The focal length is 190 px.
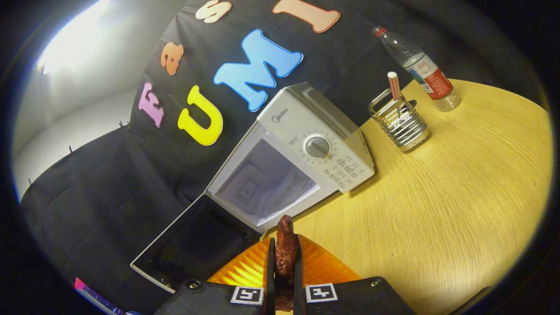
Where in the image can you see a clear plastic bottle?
(420, 69)

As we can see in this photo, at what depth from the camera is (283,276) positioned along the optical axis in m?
0.09

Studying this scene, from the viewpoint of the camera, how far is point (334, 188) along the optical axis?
36.3 cm

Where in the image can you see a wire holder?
(402, 123)

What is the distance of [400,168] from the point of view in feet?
0.91

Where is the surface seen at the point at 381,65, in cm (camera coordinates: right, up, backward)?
(37.3, 39.7, -53.5)

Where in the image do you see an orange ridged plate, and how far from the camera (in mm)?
(324, 267), 88 mm

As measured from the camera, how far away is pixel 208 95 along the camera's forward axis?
2.730 feet

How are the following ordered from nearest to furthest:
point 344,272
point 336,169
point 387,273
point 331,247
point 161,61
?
point 344,272 < point 387,273 < point 331,247 < point 336,169 < point 161,61

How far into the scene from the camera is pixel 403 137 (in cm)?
27.7

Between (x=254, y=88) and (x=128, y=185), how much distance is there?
1.09 m

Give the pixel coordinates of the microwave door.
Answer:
(188,244)

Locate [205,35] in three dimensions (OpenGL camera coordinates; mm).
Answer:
(-386, 716, -690)

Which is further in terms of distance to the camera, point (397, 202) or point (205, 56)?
point (205, 56)

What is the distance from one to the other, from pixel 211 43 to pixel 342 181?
0.91 metres

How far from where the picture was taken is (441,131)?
23.0 cm

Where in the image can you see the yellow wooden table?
(443, 207)

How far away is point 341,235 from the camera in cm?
27.7

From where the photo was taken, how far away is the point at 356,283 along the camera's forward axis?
6.0 cm

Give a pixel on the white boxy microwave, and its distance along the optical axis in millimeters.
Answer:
[313,139], 306 millimeters

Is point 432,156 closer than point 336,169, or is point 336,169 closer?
point 432,156

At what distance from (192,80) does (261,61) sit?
411mm

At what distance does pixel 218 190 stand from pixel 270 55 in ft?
2.07
